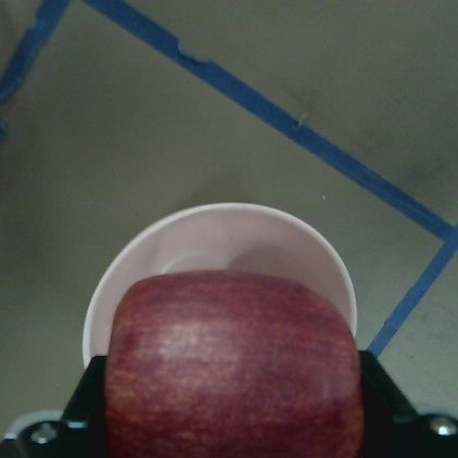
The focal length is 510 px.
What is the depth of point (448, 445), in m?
0.101
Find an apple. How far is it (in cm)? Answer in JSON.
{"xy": [232, 398], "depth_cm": 11.9}
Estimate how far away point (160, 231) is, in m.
0.245
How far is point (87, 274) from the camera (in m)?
0.257
